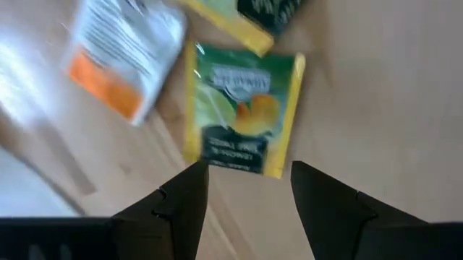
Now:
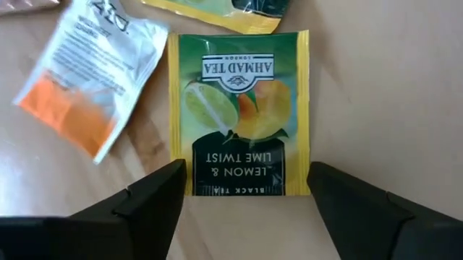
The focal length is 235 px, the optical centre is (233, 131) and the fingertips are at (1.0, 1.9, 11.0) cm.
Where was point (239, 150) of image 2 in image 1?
[233, 139]
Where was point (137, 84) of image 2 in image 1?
[159, 70]
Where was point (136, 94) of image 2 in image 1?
[158, 77]
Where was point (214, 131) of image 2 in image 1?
[217, 124]
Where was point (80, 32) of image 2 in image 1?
[105, 13]
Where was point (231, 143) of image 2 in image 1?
[227, 134]
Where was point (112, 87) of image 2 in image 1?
[139, 68]
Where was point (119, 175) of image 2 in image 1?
[151, 133]
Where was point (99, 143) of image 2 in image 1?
[133, 111]
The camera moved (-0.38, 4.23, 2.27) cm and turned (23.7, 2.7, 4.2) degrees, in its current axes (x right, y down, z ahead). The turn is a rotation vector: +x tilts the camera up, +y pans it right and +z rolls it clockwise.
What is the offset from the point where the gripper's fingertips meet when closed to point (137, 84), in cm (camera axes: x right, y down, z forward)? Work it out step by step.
Match in image 1: (159, 70)
Lens distortion: small
With the camera's turn undone = (159, 70) rotated by (-23.7, -2.7, -4.2) degrees = (147, 175)
Shift in y = 175 − 84 = 91 px
Pixels from centre = 175 − 131 = 44 px
Depth = (focal length × move down − pixels from centre × move ahead) ÷ shift = (235 × 4.23 − 44 × 2.27) ÷ 91 = (994.05 − 99.88) ÷ 91 = 894.17 ÷ 91 = 9.8 cm
Right of the camera = (x − centre x) × depth ÷ focal length = (137 − 233) × 9.8 ÷ 235 = -4.0 cm
Down from the camera = (y − centre y) × depth ÷ focal length = (84 − 131) × 9.8 ÷ 235 = -2.0 cm
From the fingertips = (right, down, depth) − fingertips = (-4.0, -2.0, 9.8) − (1.0, 1.9, 11.0) = (-5.0, -3.9, -1.2) cm
Is that point where the fingertips would close? no
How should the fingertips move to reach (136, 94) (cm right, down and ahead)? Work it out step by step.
Match in image 1: (158, 77)
Lens distortion: small
With the camera's turn undone = (158, 77) rotated by (-23.7, -2.7, -4.2) degrees = (146, 182)
Shift in y = 182 − 94 = 88 px
Pixels from centre = 182 − 131 = 51 px
Depth = (focal length × move down − pixels from centre × move ahead) ÷ shift = (235 × 4.23 − 51 × 2.27) ÷ 88 = (994.05 − 115.77) ÷ 88 = 878.28 ÷ 88 = 10.0 cm
Right of the camera = (x − centre x) × depth ÷ focal length = (136 − 233) × 10.0 ÷ 235 = -4.1 cm
Down from the camera = (y − centre y) × depth ÷ focal length = (94 − 131) × 10.0 ÷ 235 = -1.6 cm
From the fingertips = (right, down, depth) − fingertips = (-4.1, -1.6, 10.0) − (1.0, 1.9, 11.0) = (-5.1, -3.5, -1.0) cm
Is that point where the fingertips would close? no
